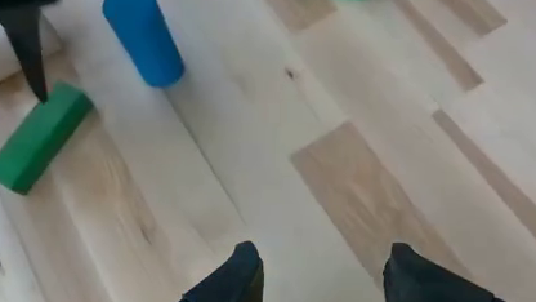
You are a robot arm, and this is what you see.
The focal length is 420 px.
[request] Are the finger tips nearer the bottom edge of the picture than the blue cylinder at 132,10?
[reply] yes
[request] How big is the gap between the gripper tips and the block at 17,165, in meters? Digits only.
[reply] 0.226
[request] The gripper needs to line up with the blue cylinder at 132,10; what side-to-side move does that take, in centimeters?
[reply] 9.2 to the left
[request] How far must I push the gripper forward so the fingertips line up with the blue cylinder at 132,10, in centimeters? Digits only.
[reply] 14.7
